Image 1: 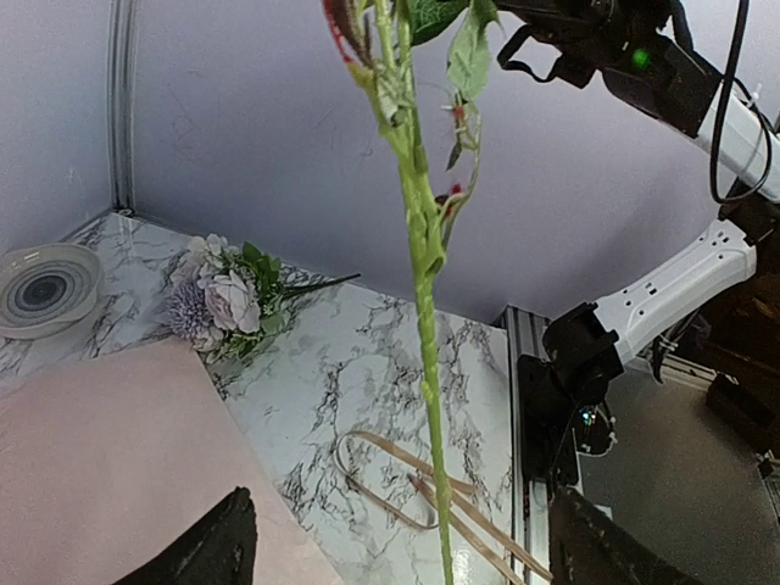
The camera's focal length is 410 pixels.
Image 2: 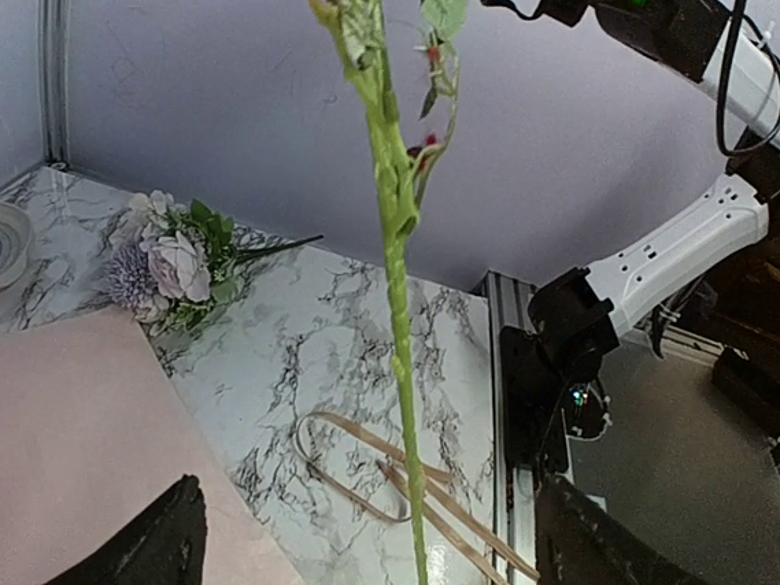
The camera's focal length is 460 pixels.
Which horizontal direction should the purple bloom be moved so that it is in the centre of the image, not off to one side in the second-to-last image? right
